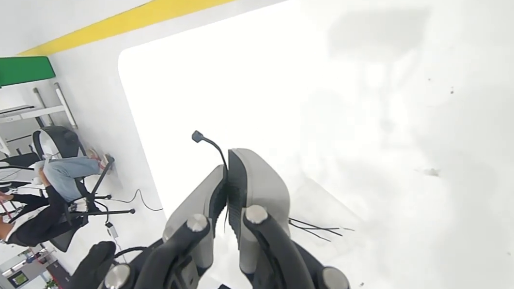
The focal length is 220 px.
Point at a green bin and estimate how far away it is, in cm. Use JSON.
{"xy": [1, 71], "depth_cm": 183.0}
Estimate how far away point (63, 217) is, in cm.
209.4
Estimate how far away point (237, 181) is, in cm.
11.3
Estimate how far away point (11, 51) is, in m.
2.47
